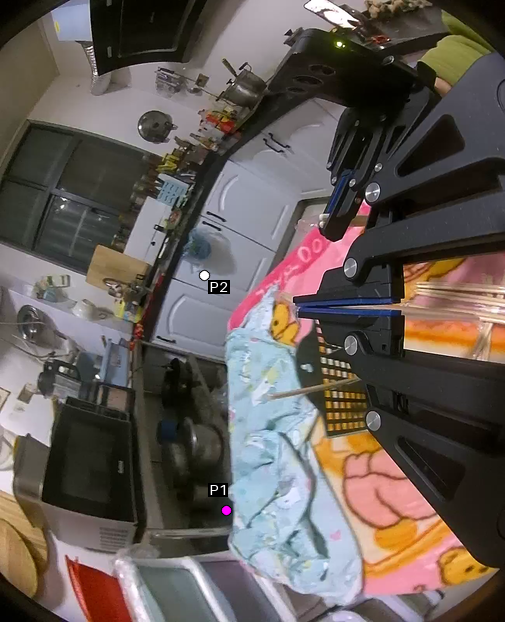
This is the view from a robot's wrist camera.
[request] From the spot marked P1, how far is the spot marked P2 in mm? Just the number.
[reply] 1259
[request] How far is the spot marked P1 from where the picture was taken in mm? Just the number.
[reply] 665
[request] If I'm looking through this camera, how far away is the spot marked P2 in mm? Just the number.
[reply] 1452
